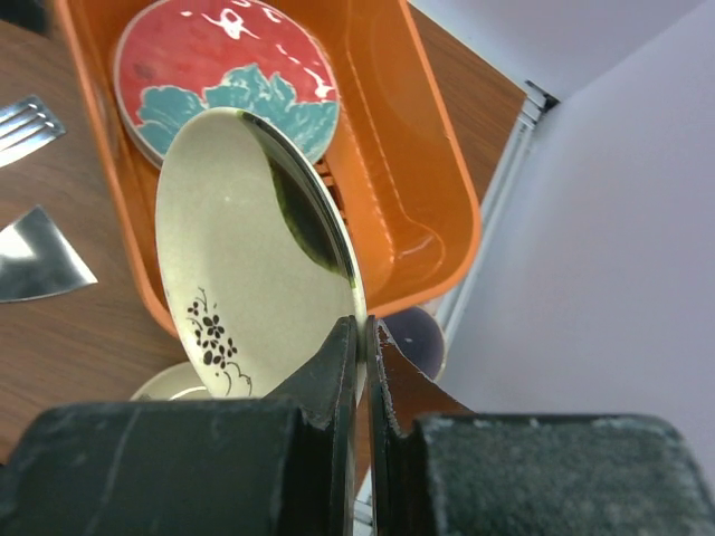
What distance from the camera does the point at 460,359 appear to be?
54.6cm

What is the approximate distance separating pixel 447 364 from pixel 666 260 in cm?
28.3

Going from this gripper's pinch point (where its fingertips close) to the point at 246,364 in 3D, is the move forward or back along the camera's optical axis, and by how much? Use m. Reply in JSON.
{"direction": "forward", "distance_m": 0.081}

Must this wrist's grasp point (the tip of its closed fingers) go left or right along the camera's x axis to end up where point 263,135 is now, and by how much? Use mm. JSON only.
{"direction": "left", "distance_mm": 37}

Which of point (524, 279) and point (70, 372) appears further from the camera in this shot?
point (524, 279)

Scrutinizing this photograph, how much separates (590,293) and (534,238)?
15.1cm

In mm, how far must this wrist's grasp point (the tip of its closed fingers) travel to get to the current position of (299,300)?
50

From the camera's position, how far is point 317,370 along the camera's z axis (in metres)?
0.10

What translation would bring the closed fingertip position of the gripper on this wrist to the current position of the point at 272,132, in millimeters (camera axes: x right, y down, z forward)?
(-32, -68, 5)

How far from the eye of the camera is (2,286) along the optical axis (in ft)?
1.27

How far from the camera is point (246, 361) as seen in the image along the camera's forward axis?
0.758ft

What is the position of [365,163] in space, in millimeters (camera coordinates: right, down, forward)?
(-1, -130, 513)

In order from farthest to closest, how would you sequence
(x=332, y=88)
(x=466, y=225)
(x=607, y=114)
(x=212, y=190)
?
(x=607, y=114) → (x=332, y=88) → (x=466, y=225) → (x=212, y=190)

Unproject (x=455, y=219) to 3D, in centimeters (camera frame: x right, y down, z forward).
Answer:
(8.1, -5.1, 40.2)

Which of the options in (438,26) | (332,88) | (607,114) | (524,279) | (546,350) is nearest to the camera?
(546,350)

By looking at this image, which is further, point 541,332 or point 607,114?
point 607,114

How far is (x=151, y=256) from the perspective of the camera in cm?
32.8

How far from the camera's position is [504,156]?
642mm

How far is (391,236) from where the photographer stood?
50.6cm

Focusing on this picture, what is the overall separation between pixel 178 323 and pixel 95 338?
0.22m

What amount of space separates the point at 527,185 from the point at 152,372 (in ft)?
1.78

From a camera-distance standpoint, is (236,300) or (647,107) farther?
(647,107)

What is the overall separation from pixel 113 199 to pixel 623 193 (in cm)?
45.9

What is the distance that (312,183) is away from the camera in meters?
0.15

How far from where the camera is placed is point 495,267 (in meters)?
0.59

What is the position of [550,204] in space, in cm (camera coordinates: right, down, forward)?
(23.6, -9.0, 56.2)

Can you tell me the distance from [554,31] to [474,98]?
0.14 meters
